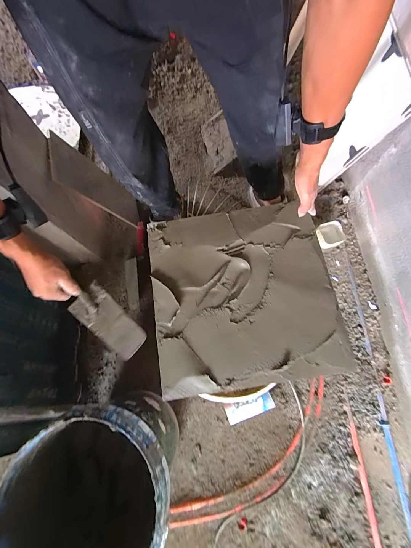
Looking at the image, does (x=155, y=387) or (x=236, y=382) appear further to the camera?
(x=155, y=387)

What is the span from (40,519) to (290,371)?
0.65 m

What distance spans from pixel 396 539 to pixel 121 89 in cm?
128.0

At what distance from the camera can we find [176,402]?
80.1cm

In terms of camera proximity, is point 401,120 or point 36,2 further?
point 401,120

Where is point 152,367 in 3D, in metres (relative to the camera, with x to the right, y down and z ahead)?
(-0.190, 0.335, 0.855)

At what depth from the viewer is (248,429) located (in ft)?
2.53

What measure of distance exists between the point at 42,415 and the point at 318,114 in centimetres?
85.7

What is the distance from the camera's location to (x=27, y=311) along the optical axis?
0.60 meters

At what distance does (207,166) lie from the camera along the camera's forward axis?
3.443 feet

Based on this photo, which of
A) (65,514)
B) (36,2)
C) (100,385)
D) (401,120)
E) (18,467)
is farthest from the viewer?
(100,385)

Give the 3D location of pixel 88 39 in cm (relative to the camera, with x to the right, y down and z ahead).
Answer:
(-15.9, -32.1, 32.7)

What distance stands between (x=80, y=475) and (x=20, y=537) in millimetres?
139

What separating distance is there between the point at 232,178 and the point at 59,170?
65.0cm

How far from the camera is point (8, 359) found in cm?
52.7

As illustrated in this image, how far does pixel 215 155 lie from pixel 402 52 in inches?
24.98

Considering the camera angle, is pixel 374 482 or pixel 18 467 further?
pixel 374 482

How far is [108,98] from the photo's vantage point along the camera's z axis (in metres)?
0.38

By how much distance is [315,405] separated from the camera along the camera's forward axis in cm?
77.4

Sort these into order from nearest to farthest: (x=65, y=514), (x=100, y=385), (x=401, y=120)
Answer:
1. (x=65, y=514)
2. (x=401, y=120)
3. (x=100, y=385)

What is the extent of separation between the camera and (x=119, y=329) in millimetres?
512

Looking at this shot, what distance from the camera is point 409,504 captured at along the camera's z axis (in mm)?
700

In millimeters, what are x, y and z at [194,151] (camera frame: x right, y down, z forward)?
(-49, -546, 1072)
